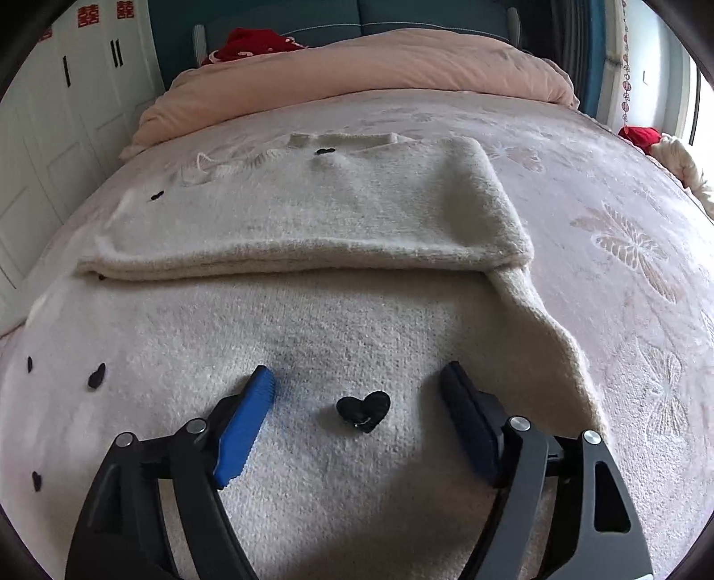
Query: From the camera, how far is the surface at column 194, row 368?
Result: Roughly 10.9 centimeters from the viewpoint.
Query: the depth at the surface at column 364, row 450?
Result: 8.3 centimeters or so.
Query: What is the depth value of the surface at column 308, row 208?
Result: Its depth is about 18.3 centimeters.
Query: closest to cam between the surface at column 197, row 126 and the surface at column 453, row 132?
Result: The surface at column 453, row 132 is closest.
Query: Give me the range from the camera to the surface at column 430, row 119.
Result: Somewhere near 36.4 centimeters.
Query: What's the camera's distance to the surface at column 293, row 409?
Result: The surface at column 293, row 409 sits about 9.5 centimeters away.
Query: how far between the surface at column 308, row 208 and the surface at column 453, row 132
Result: About 27.0 centimeters.
